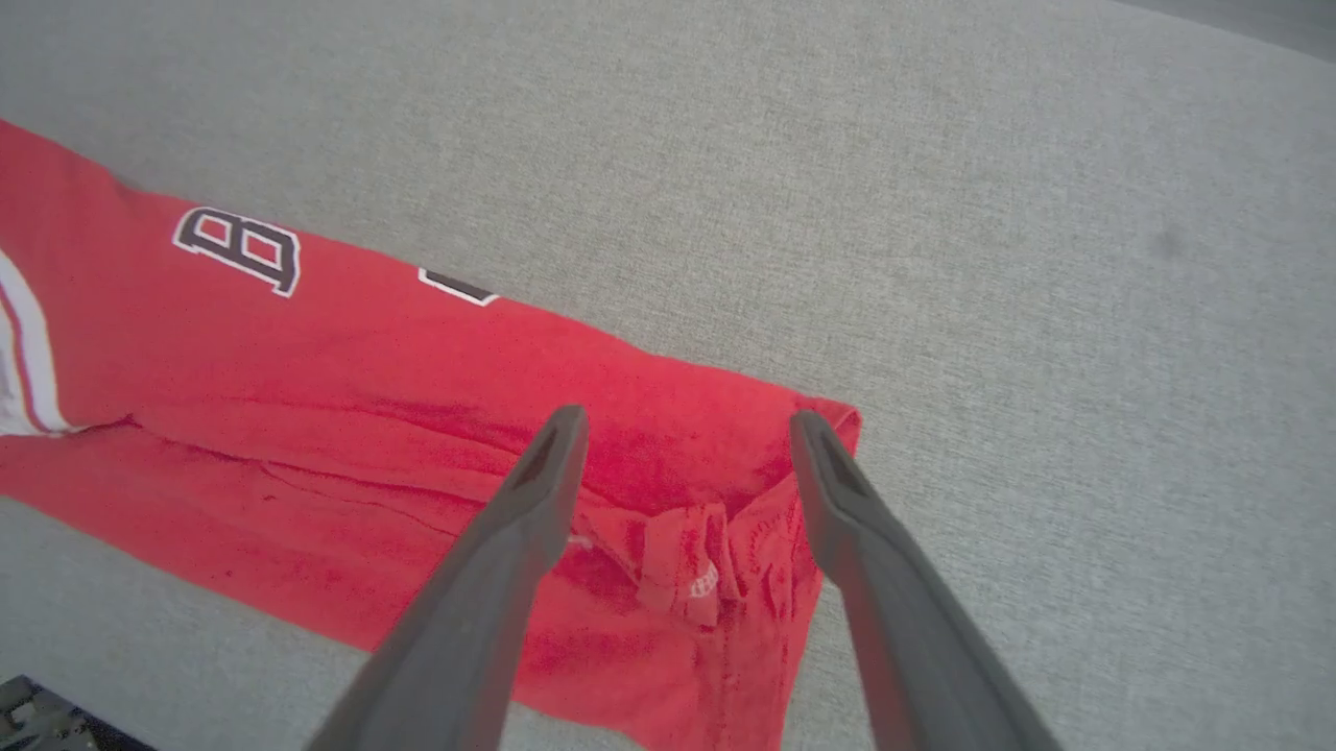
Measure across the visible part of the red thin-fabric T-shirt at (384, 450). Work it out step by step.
Real span ≈ 13.8 cm
Edge pixels: (322, 634), (442, 280)
Span in pixels = √((442 - 322)² + (634 - 280)²) = 374 px
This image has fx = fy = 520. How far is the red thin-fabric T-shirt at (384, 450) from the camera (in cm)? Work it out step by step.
Depth = focal length × real span / span in pixels = 520 × 13.8 / 374 = 19.2 cm
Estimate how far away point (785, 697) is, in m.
0.162
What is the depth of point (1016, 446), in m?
0.188
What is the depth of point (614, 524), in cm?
16.7
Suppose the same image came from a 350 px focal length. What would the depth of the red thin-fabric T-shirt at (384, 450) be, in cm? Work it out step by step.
Depth = focal length × real span / span in pixels = 350 × 13.8 / 374 = 12.9 cm
